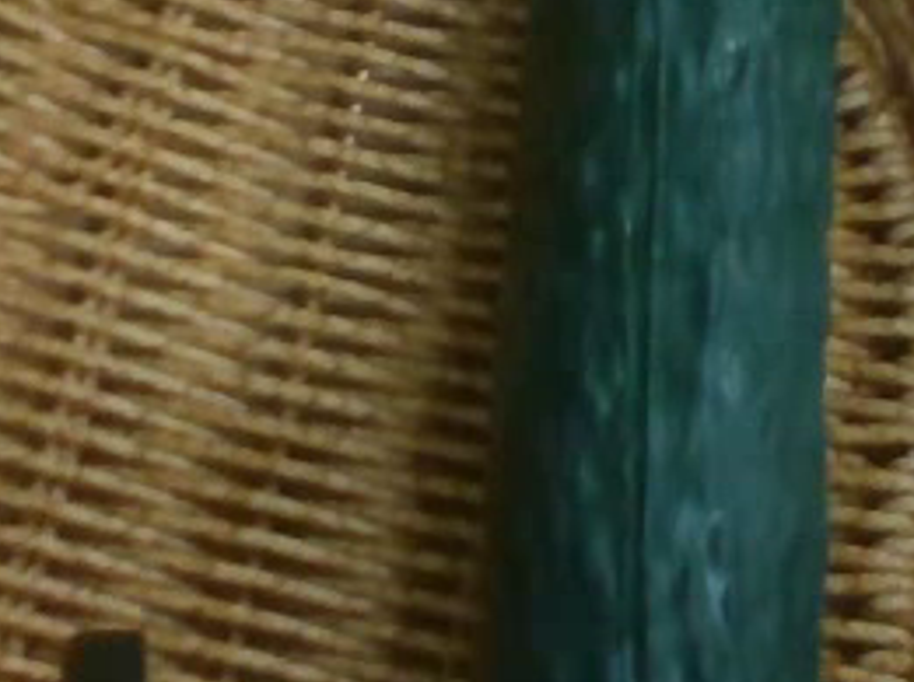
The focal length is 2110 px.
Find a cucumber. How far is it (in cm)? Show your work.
Position in the image: (677, 246)
Endpoints: (517, 325), (829, 337)
Span in the image = sqrt((829 - 517)**2 + (337 - 325)**2) = 312 px
Physical span ~ 3.6 cm
Depth = focal length * physical span / span in the image = 2110 * 3.6 / 312 = 24.3 cm
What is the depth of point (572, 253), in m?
0.251
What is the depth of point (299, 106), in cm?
29.7
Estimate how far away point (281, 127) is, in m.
0.298
